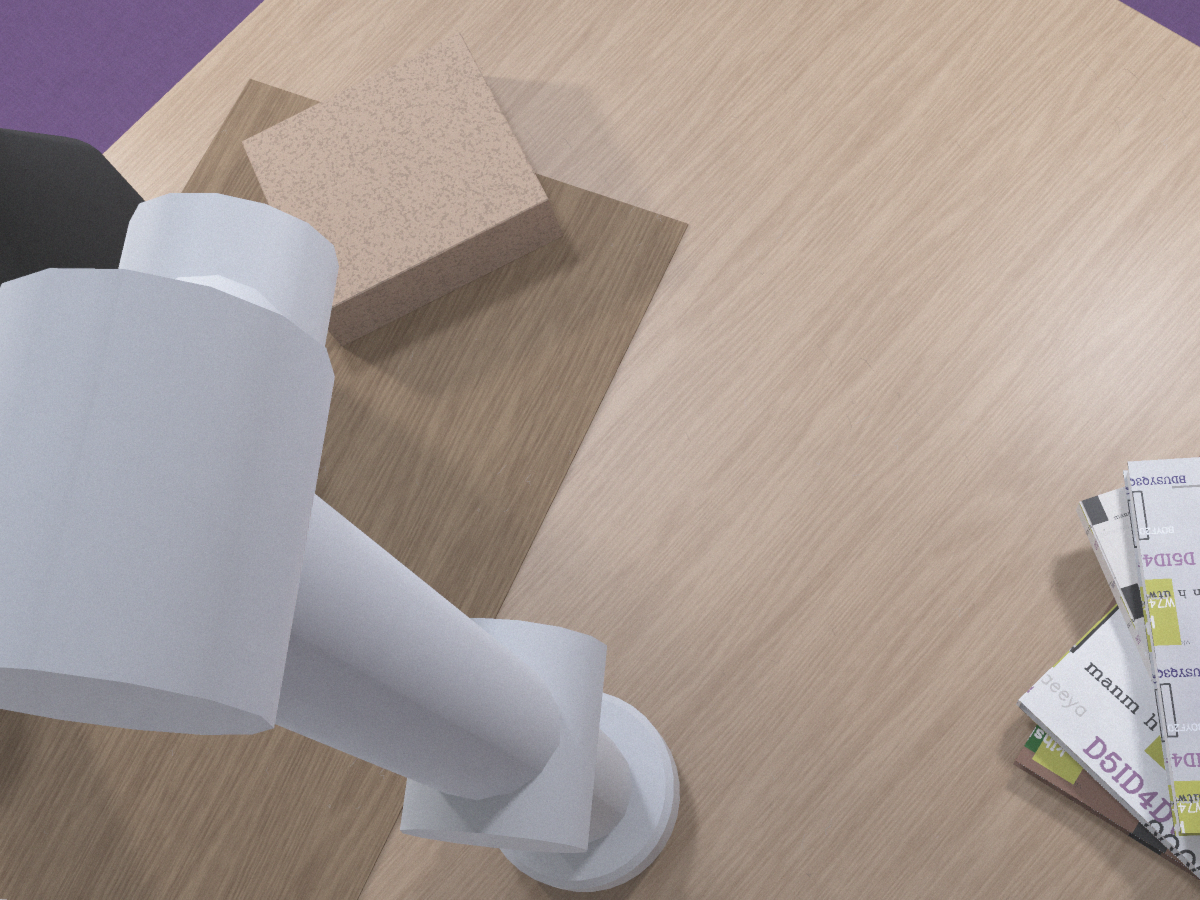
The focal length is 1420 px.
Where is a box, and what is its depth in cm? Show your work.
Pixel: (406, 185)
Edges: (350, 88), (451, 291)
Size in pixels = √((451 - 350)² + (291 - 88)²) = 227 px
Physical size ≈ 15.3 cm
Distance = focal length · physical size / size in pixels = 1420 · 15.3 / 227 = 95.7 cm
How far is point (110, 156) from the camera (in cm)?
101.6
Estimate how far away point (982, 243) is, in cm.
87.6
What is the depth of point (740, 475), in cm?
85.1
